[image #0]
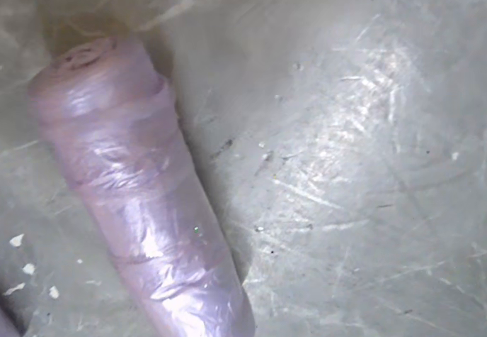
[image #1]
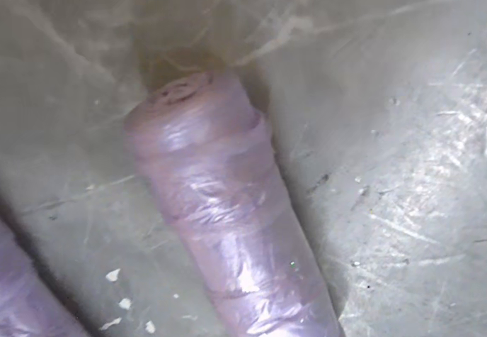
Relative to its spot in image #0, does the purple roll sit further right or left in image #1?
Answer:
Right.
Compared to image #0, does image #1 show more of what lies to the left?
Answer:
Yes.
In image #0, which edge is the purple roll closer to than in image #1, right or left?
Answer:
Left.
